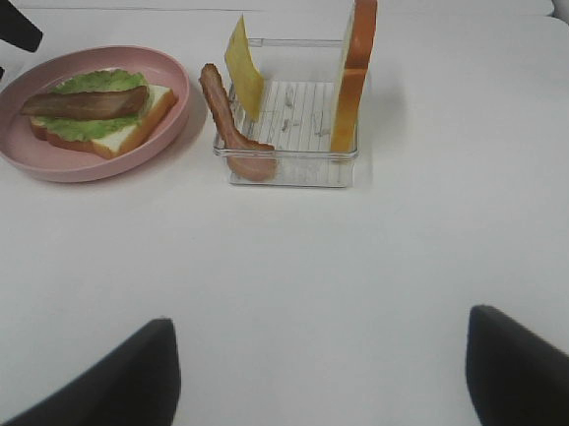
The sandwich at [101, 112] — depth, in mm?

508 millimeters

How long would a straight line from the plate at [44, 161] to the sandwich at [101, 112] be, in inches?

2.9 inches

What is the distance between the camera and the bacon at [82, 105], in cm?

51.4 centimeters

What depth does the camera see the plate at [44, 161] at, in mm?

498 millimeters

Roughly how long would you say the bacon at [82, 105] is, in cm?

12.6 centimeters

